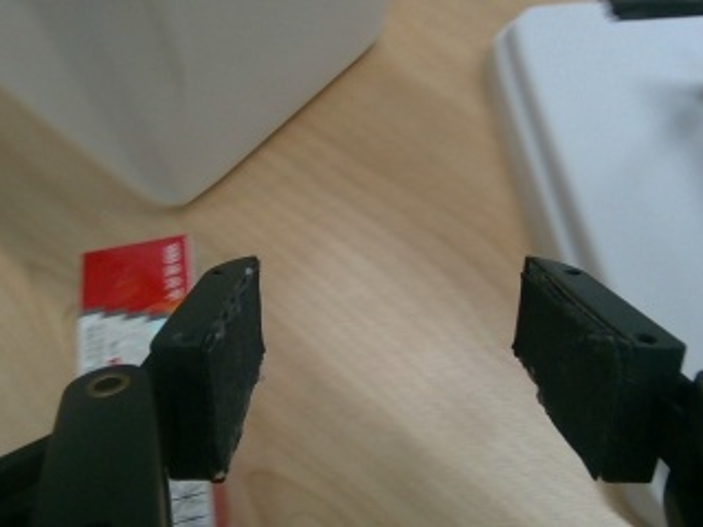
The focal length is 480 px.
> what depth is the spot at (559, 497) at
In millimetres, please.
Around 160 millimetres.
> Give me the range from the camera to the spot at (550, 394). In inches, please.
The spot at (550, 394) sits about 3.4 inches away.
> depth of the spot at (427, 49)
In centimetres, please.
It's roughly 26.1 centimetres from the lens.
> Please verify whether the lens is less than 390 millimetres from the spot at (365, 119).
Yes.
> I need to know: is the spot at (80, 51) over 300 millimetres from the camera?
No.
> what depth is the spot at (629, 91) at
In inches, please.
Roughly 8.2 inches.
